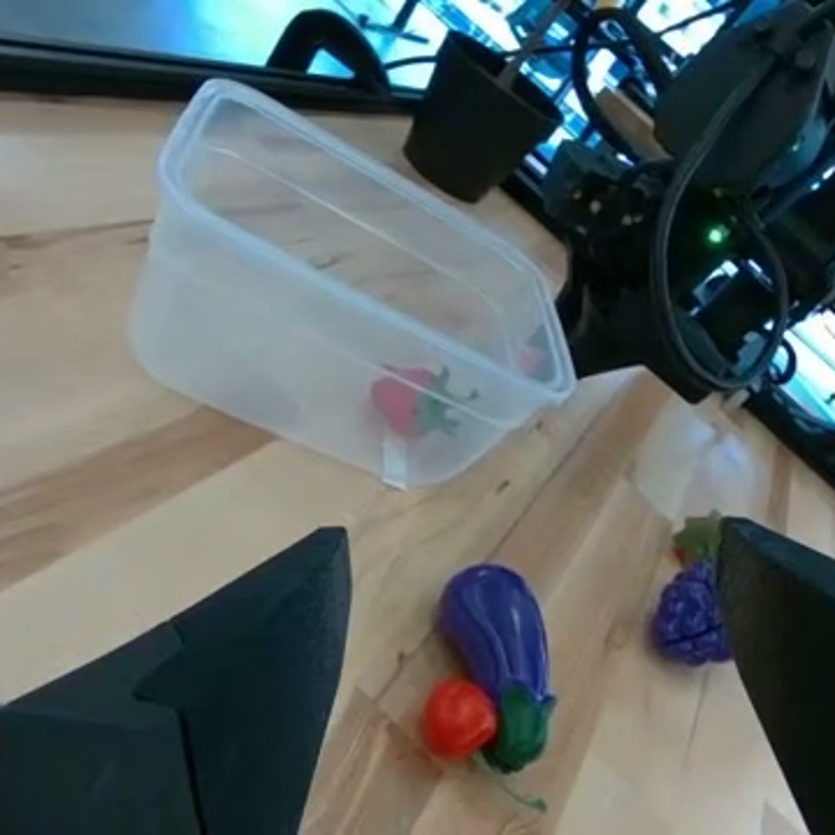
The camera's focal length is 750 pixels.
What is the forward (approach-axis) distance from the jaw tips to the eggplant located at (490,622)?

Something like 13.8 cm.

